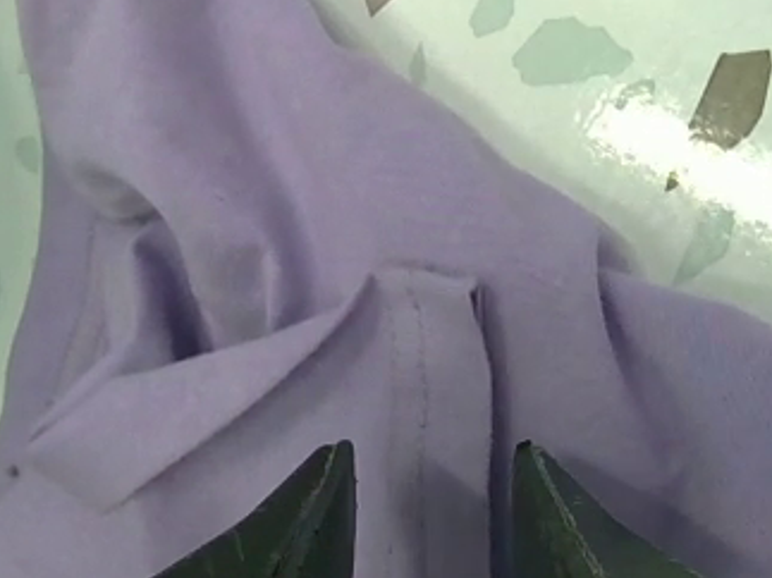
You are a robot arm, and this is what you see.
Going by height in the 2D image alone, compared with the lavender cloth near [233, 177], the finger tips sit lower.
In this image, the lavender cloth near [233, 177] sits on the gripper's left.
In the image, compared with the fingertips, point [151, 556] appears lower.
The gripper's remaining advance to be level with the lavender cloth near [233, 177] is 0.056 m.
